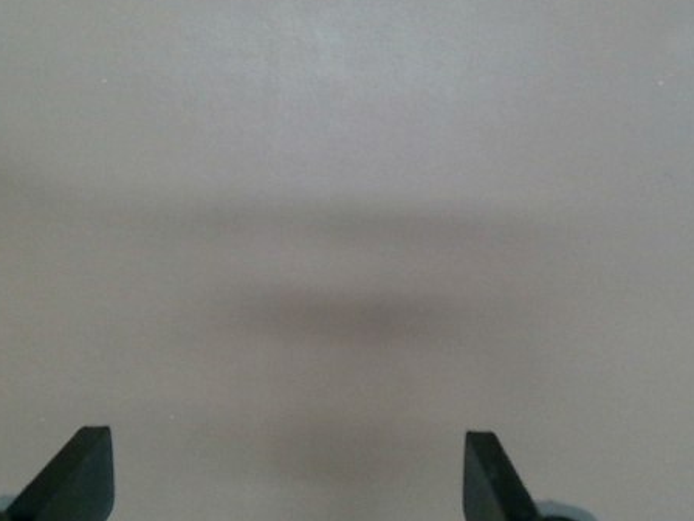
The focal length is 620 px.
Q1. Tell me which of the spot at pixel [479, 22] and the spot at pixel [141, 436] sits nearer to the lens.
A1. spot at pixel [479, 22]

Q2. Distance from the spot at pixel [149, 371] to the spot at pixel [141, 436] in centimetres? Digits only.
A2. 6.7

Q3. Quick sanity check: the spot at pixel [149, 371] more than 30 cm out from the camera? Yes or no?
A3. yes

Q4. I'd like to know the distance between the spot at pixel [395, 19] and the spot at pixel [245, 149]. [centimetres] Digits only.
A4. 17.5

